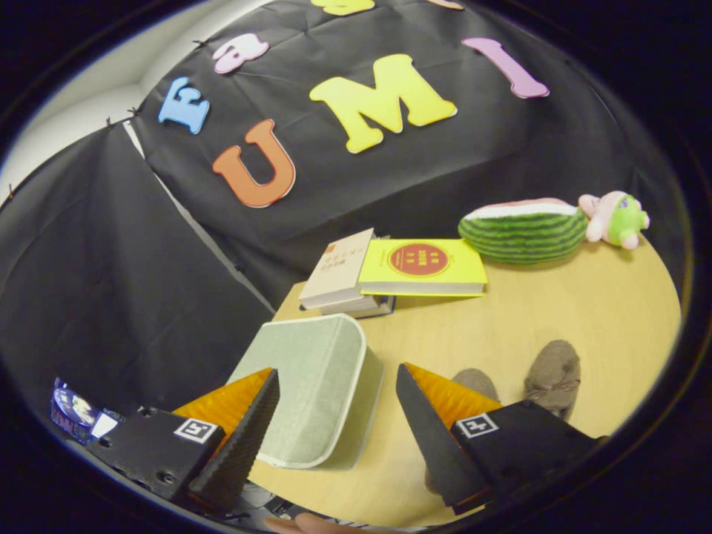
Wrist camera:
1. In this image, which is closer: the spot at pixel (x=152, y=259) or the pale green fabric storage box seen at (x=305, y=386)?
the pale green fabric storage box seen at (x=305, y=386)
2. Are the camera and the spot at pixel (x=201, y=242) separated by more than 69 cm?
yes
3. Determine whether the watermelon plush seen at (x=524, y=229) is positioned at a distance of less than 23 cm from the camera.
no
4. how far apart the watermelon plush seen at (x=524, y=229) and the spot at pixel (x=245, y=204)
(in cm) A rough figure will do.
90 cm
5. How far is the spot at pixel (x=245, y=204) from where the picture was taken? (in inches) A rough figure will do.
33 in
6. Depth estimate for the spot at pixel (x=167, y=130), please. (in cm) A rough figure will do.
67 cm
